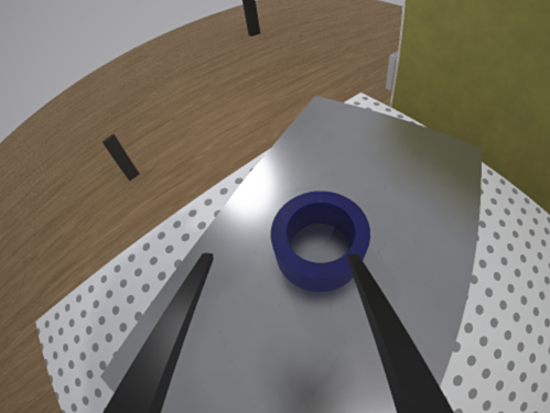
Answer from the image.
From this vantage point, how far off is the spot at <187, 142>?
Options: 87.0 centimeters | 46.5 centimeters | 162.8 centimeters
162.8 centimeters

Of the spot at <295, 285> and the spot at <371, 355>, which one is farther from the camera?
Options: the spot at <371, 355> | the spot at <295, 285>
the spot at <295, 285>

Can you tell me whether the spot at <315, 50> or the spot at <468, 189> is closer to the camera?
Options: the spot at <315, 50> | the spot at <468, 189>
the spot at <468, 189>

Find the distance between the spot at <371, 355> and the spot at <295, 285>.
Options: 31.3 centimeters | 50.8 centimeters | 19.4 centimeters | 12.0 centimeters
12.0 centimeters

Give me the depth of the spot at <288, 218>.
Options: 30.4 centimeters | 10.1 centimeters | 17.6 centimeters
30.4 centimeters

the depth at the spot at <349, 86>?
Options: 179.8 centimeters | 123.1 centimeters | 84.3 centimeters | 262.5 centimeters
179.8 centimeters

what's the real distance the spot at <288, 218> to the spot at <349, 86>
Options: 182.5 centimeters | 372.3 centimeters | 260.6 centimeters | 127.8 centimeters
182.5 centimeters

